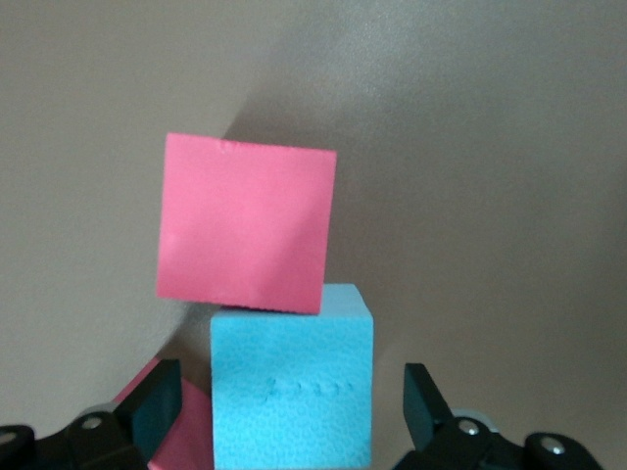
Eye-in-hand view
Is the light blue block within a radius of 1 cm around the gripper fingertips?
No.
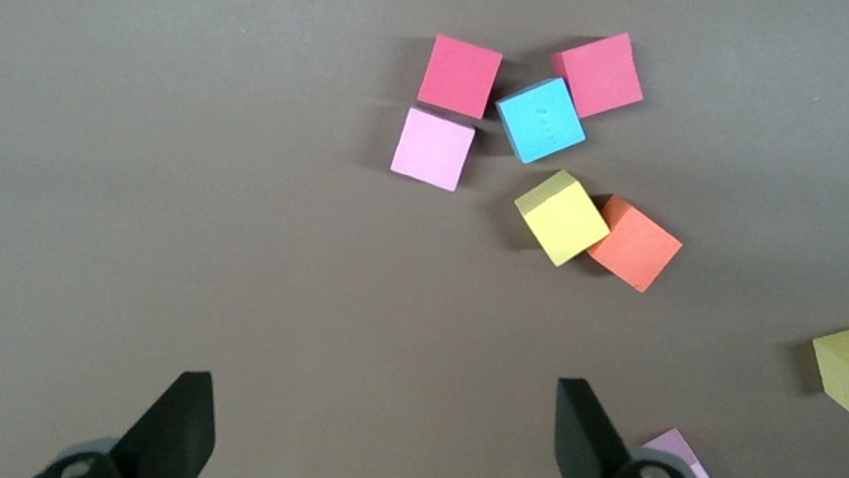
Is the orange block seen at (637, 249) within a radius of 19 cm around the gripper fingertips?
No.
